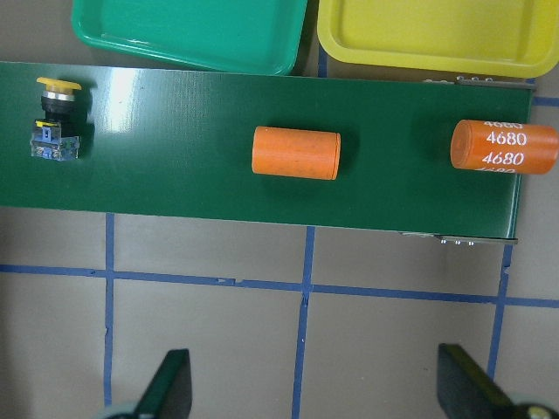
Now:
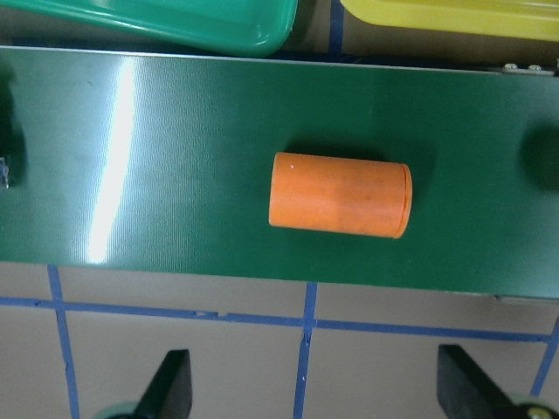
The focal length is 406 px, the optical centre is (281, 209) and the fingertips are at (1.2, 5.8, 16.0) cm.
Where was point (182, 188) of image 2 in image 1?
[197, 158]
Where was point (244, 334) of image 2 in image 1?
[255, 298]
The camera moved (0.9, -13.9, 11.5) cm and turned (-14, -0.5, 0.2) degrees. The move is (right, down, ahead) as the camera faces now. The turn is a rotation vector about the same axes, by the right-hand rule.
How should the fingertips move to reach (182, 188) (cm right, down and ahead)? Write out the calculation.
Match in image 1: (197, 158)
Lens distortion: small
Without the rotation = (197, 158) rotated by (14, 0.5, -0.2) degrees = (195, 52)
Disparity in y = 52 - 188 = -136 px
Pixels from centre = 52 - 209 = -157 px
Depth = (focal length * move down - pixels from centre * move ahead) / disparity = (406 * (-13.9) - (-157) * 11.5) / (-136) = (-5643.4 - (-1805.5)) / (-136) = -3837.9 / (-136) = 28.2 cm
Right of the camera = (x - centre x) * depth / focal length = (182 - 281) * 28.2 / 406 = -6.9 cm
Down from the camera = (y - centre y) * depth / focal length = (188 - 209) * 28.2 / 406 = -1.5 cm
From the fingertips = (right, down, depth) - fingertips = (-6.9, -1.5, 28.2) - (1.2, 5.8, 16.0) = (-8.1, -7.3, 12.2) cm
Would closing now pinch that exact spot? no
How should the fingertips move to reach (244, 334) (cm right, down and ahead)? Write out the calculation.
Match in image 1: (255, 298)
Lens distortion: small
Without the rotation = (255, 298) rotated by (14, 0.5, -0.2) degrees = (259, 197)
Disparity in y = 197 - 334 = -137 px
Pixels from centre = 197 - 209 = -12 px
Depth = (focal length * move down - pixels from centre * move ahead) / disparity = (406 * (-13.9) - (-12) * 11.5) / (-137) = (-5643.4 - (-138)) / (-137) = -5505.4 / (-137) = 40.2 cm
Right of the camera = (x - centre x) * depth / focal length = (244 - 281) * 40.2 / 406 = -3.7 cm
Down from the camera = (y - centre y) * depth / focal length = (334 - 209) * 40.2 / 406 = 12.4 cm
From the fingertips = (right, down, depth) - fingertips = (-3.7, 12.4, 40.2) - (1.2, 5.8, 16.0) = (-4.9, 6.6, 24.2) cm
Would closing now pinch that exact spot? no
